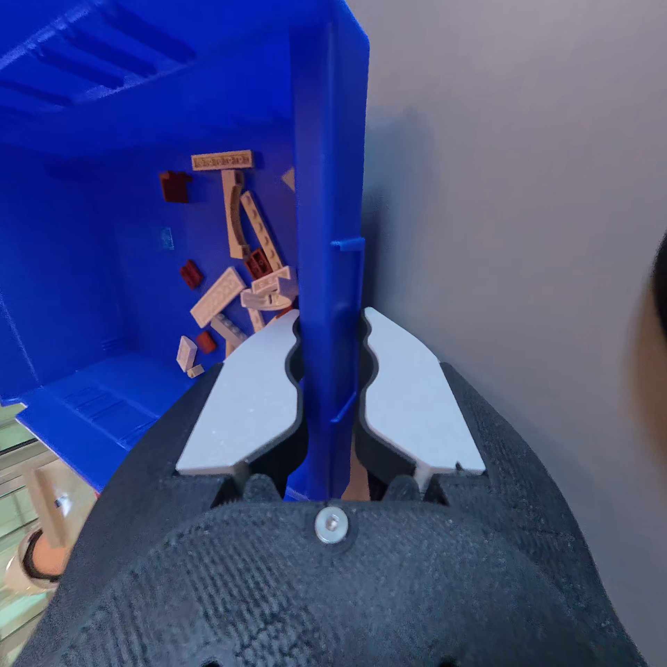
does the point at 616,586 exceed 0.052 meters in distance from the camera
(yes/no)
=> Yes.
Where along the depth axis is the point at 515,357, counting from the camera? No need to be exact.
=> About 0.11 meters.
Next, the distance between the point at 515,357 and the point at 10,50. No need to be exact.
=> About 0.22 meters.
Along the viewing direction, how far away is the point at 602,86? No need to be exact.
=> About 0.08 meters.
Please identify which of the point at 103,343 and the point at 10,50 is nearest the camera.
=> The point at 10,50.
